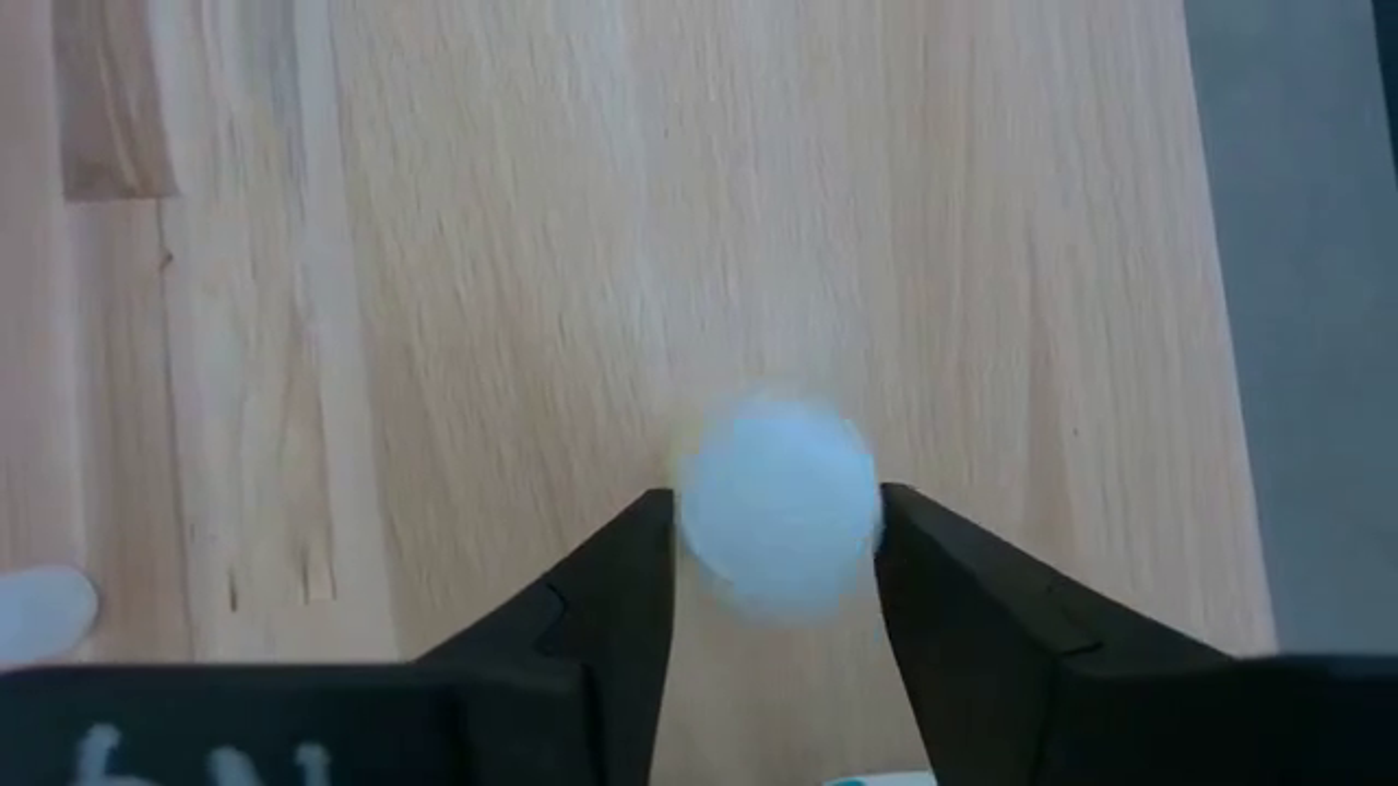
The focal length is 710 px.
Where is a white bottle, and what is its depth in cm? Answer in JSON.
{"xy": [780, 507], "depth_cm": 8.8}
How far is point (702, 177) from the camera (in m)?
0.156
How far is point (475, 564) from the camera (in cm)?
14.5
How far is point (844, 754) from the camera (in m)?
0.154
